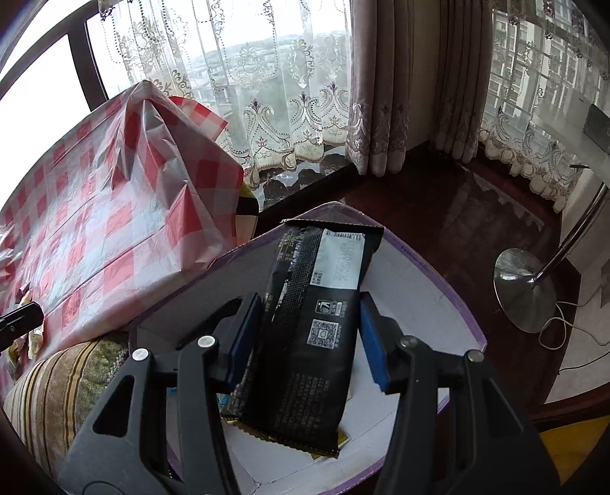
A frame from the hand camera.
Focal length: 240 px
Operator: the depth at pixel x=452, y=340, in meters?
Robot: 0.201 meters
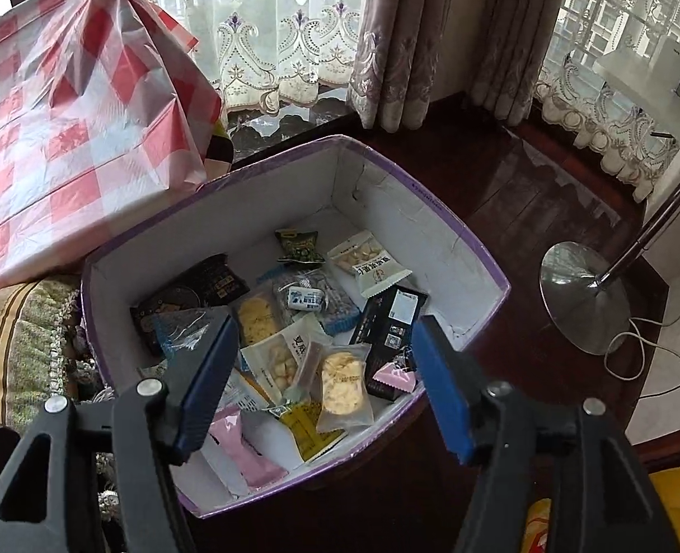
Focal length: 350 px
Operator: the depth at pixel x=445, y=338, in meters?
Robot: 0.106 meters
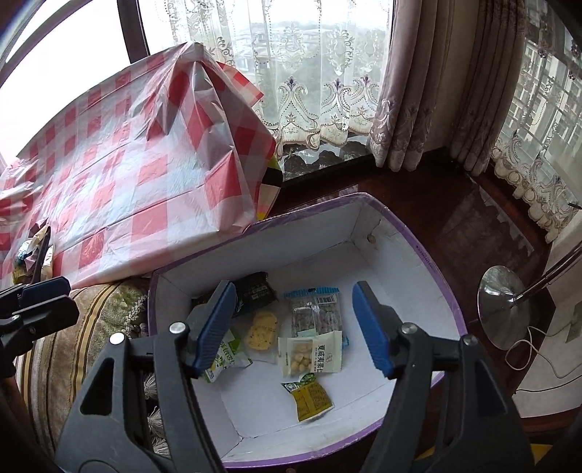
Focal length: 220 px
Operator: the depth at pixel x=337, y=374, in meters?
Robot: 0.248 meters
